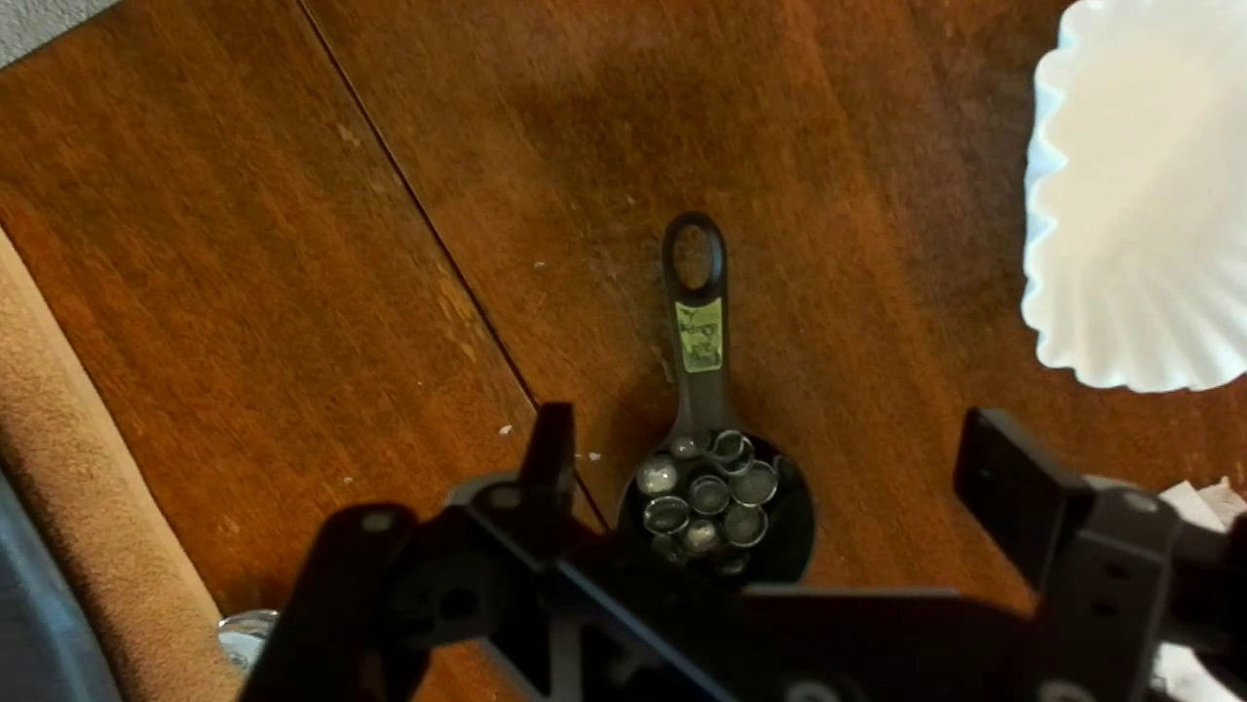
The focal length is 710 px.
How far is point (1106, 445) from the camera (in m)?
0.329
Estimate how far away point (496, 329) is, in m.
0.293
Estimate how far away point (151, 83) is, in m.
0.256
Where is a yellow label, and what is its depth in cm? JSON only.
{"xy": [699, 320], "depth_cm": 25.9}
